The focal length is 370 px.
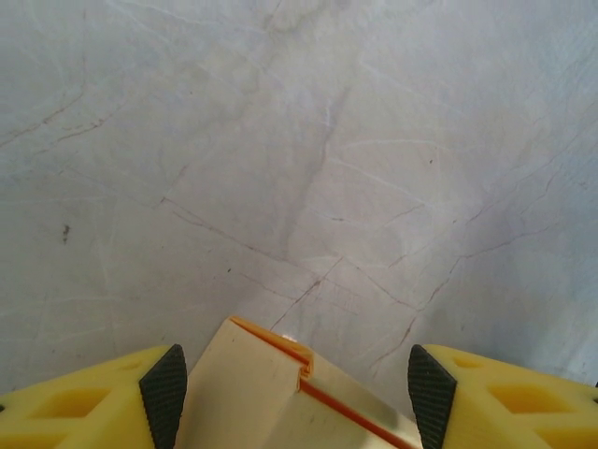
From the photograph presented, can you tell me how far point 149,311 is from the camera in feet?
0.32

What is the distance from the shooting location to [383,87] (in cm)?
13.8

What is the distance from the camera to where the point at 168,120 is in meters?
0.10

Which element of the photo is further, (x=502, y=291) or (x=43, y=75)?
(x=502, y=291)

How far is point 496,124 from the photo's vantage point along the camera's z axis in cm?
18.3

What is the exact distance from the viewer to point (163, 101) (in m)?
0.10

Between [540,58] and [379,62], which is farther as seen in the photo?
[540,58]

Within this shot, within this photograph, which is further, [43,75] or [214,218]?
[214,218]

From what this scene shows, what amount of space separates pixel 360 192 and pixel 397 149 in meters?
0.03

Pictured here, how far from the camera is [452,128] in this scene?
0.16 m

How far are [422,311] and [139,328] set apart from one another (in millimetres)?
115

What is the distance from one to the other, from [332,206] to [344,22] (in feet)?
0.21

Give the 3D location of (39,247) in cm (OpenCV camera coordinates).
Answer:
(-5.8, 0.5, 8.2)

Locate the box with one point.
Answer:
[266,388]

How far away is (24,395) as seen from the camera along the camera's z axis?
6.6cm

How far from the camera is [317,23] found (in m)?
0.12

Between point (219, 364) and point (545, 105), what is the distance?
0.23m

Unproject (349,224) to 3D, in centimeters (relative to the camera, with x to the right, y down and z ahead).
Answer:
(2.0, -0.1, 13.3)
